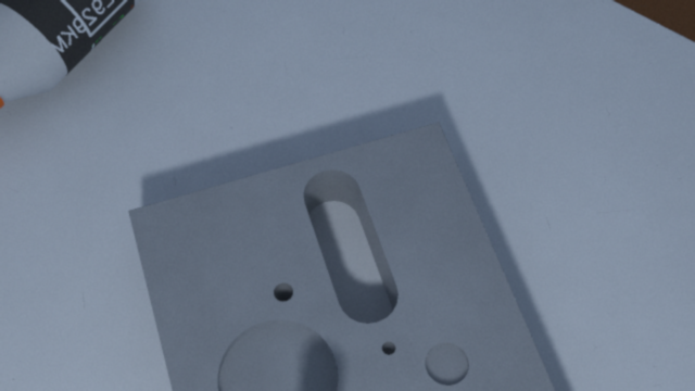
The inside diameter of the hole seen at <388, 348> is 0.6 cm.
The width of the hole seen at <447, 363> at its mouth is 1.9 cm.
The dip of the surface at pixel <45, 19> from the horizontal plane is 34°.
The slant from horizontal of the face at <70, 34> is 65°.
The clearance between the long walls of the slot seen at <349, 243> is 2.8 cm.
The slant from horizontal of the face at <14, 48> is 43°.
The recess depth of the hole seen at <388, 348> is 0.9 cm.
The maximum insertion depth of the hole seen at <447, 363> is 0.4 cm.
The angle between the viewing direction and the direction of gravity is 26°.
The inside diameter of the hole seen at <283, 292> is 0.9 cm.
